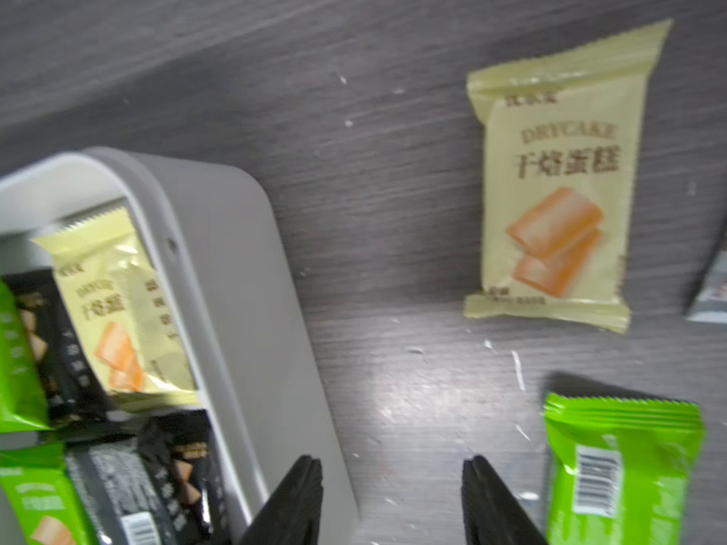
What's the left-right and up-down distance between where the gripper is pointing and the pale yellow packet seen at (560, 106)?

Right 0.047 meters, then up 0.087 meters.

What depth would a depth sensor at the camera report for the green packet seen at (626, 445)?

0.122 meters.

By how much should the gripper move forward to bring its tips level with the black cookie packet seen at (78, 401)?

0.058 meters.

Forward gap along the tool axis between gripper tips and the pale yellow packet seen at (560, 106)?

0.050 meters.

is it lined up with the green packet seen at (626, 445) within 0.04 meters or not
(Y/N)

N.

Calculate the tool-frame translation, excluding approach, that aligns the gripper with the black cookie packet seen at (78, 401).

Left 0.161 meters, then down 0.035 meters.

